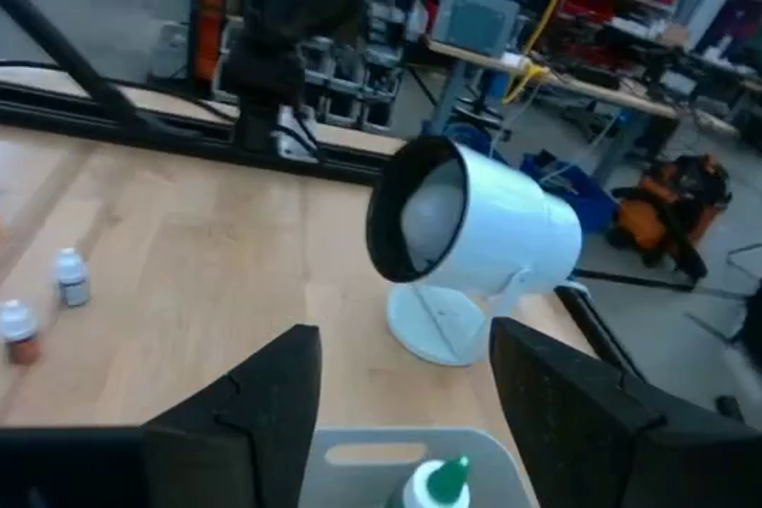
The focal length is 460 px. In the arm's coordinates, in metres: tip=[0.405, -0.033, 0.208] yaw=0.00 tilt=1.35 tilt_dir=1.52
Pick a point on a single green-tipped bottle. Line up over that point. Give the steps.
Single green-tipped bottle: pixel (435, 484)
Where the gripper would land: below the image
Offset right in the image ≈ 0.049 m
Offset up in the image ≈ 0.029 m
Image right, in the arm's axes = (cos(yaw), sin(yaw)) = (cos(0.00), sin(0.00)) = (1.000, 0.000)
Image up, in the arm's axes = (-sin(yaw), cos(yaw)) = (0.000, 1.000)
Move = offset right * image right + offset up * image up = 0.049 * (1.000, 0.000) + 0.029 * (0.000, 1.000) = (0.049, 0.029) m
Goal = tip + move = (0.405, -0.033) + (0.049, 0.029) = (0.454, -0.004) m
Length of the move = sqrt(0.049^2 + 0.029^2) = 0.057 m
Already lined up (within 0.02 m)? 0.057 >= 0.02, so no
